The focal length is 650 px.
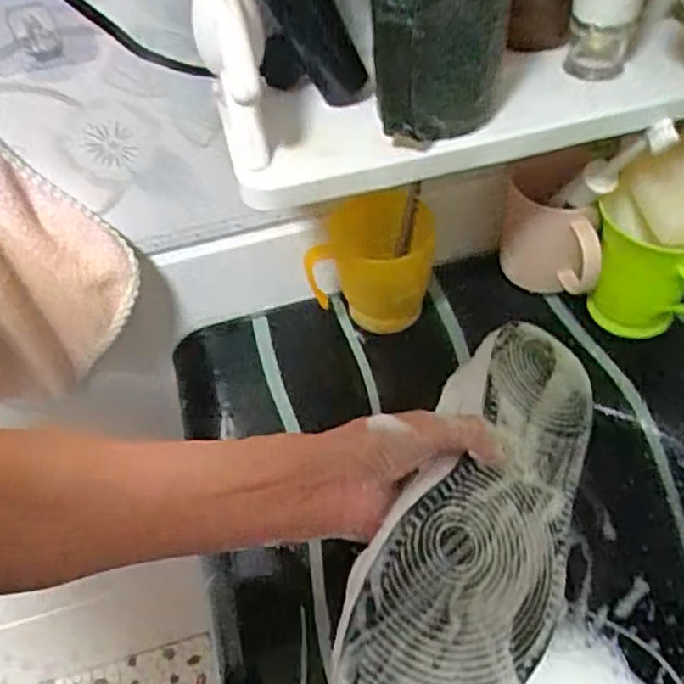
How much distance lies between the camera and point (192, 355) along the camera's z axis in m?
0.639

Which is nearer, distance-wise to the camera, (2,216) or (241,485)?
(241,485)

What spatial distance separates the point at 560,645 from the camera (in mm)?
526

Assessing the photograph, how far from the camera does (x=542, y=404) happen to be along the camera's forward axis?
16.73 inches

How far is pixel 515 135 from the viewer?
38.2 cm

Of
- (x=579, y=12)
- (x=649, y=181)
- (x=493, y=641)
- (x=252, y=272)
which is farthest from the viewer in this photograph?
(x=252, y=272)

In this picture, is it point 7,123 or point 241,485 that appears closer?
point 241,485

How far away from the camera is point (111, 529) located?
0.347m

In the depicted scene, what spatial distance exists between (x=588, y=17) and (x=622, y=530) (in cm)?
38.4

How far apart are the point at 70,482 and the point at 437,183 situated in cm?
37.6

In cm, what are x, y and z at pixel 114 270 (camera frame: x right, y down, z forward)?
(-17.4, -5.5, 50.0)

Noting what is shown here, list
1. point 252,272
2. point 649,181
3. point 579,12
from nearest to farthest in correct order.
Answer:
point 579,12 → point 649,181 → point 252,272

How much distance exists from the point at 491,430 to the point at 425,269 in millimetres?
170

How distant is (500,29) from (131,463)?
309 millimetres

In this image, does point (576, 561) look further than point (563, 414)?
Yes

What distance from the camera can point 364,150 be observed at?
0.380 m

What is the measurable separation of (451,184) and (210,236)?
0.695 ft

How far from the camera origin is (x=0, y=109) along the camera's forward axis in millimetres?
431

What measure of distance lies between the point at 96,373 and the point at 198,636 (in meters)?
0.759

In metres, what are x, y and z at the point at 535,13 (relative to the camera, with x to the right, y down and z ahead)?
(0.129, -0.219, 0.435)

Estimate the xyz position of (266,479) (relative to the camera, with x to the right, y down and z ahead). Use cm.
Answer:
(-4.3, 7.9, 37.2)

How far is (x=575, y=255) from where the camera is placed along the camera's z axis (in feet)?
1.818

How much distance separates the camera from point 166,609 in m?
1.106
